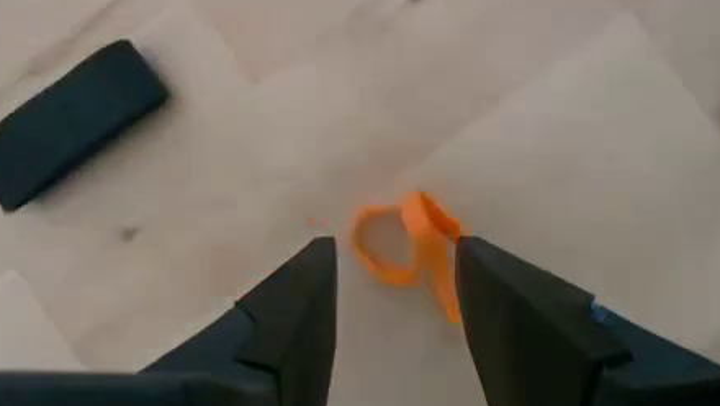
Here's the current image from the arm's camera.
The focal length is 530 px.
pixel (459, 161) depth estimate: 6.1 in
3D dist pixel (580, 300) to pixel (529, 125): 3.4 in
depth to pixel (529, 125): 6.1 in
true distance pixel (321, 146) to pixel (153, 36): 2.4 in
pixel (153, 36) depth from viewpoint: 6.1 in
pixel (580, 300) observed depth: 3.1 in
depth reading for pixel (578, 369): 2.5 in
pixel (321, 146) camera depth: 6.1 in
